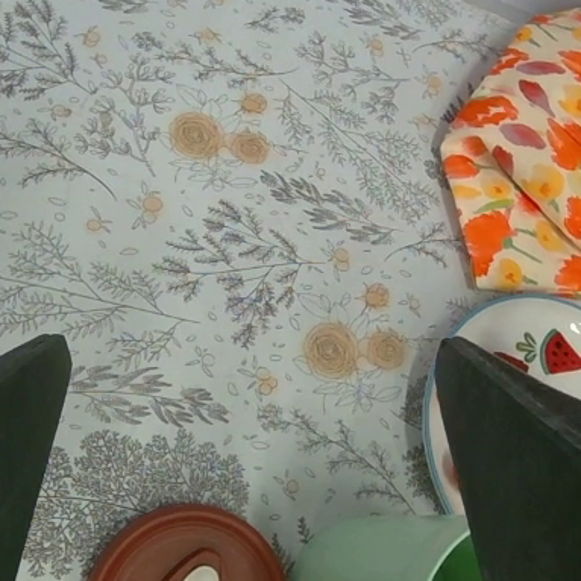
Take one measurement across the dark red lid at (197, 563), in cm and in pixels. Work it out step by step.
Actual size ≈ 10.2 cm
Edge pixels: (96, 563), (279, 563)
Size in the image = 279 − 96 = 183 px
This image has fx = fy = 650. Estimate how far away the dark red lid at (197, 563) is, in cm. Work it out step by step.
Distance from the camera = focal length × actual size ÷ size in the image = 650 × 10.2 ÷ 183 = 36.2 cm
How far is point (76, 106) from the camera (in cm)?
45.8
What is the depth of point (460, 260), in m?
0.498
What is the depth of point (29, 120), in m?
0.445
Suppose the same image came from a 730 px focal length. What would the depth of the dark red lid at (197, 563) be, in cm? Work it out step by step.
Distance from the camera = focal length × actual size ÷ size in the image = 730 × 10.2 ÷ 183 = 40.7 cm
